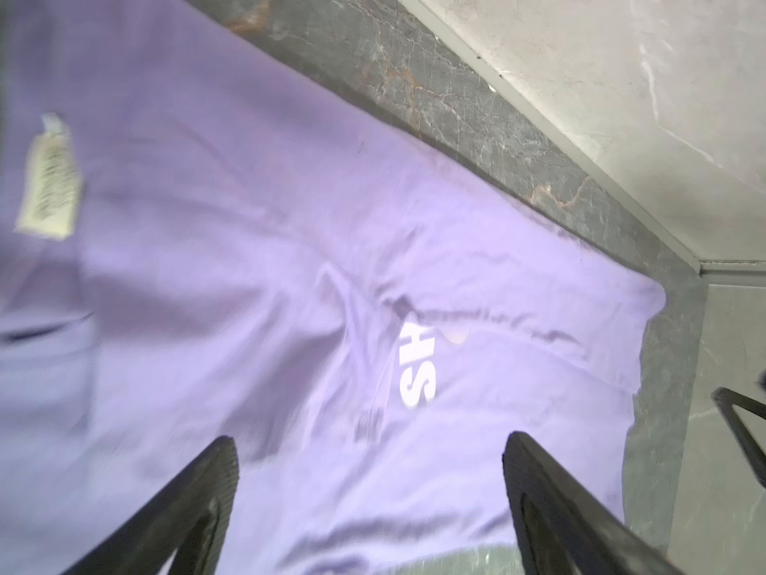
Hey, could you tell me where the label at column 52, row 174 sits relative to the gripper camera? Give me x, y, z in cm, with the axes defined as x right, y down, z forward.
(-13.9, -4.1, 13.9)

